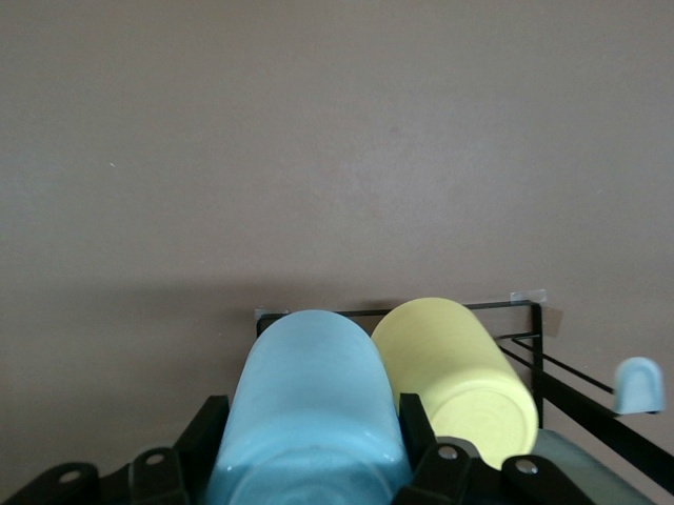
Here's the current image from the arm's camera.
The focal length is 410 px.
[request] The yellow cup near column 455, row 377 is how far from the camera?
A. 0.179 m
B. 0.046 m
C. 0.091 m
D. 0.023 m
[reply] A.
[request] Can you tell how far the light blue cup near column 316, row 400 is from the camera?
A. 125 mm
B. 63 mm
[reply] A.
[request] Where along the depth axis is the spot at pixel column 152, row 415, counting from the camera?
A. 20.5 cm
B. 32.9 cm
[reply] B.
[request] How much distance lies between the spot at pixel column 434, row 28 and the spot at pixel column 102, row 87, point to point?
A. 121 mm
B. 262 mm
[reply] B.
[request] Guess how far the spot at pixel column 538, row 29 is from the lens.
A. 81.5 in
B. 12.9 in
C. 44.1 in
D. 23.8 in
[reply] B.
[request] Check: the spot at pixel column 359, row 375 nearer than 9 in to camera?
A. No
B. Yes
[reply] B.
